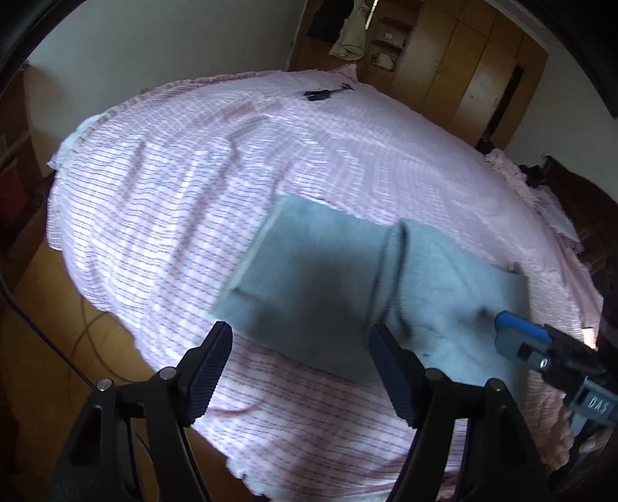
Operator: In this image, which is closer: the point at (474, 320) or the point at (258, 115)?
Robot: point at (474, 320)
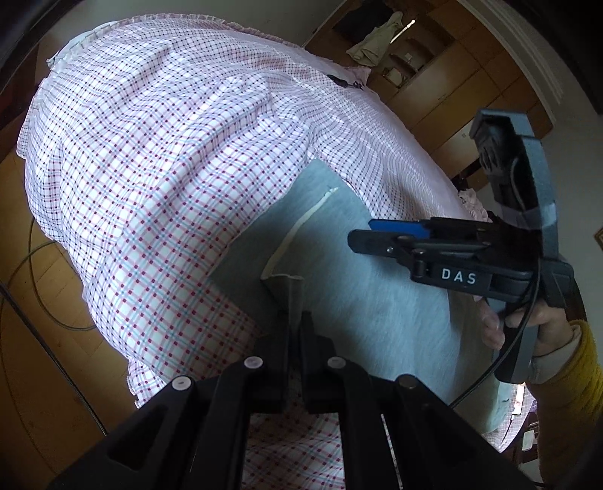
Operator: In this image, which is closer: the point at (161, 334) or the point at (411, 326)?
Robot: point at (161, 334)
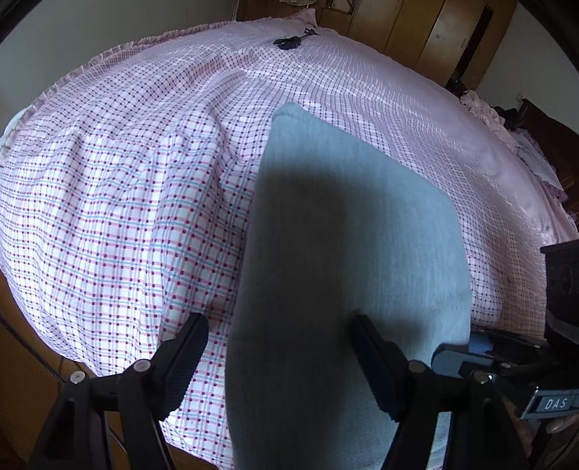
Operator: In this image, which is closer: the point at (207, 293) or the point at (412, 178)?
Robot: point at (207, 293)
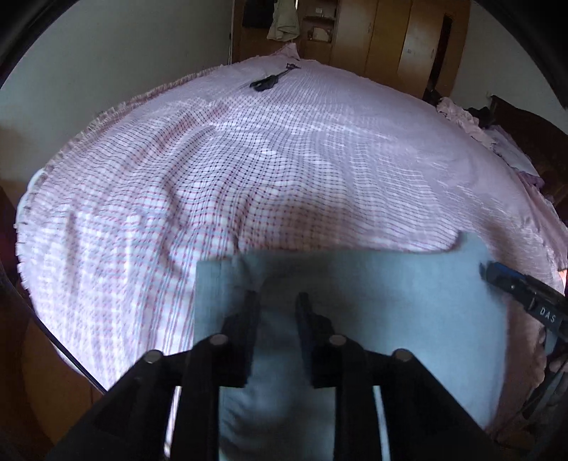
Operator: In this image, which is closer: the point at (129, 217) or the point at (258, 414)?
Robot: point at (258, 414)
